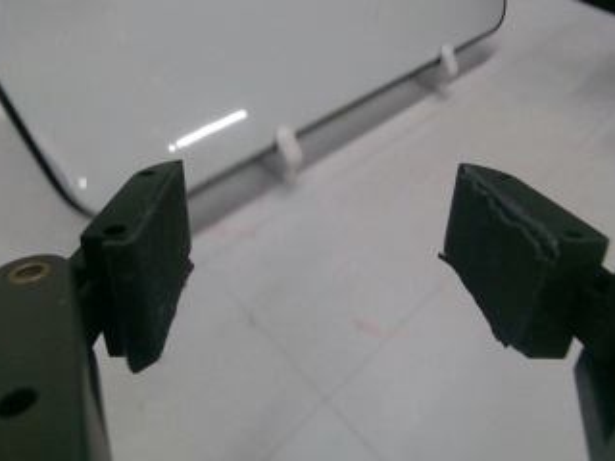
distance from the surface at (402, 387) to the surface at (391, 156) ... 158 millimetres
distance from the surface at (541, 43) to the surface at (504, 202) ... 432 millimetres
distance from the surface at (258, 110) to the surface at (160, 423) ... 163 millimetres
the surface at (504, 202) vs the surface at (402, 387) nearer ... the surface at (504, 202)
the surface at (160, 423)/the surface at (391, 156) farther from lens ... the surface at (391, 156)
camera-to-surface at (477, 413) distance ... 187 millimetres
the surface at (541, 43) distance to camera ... 429 millimetres
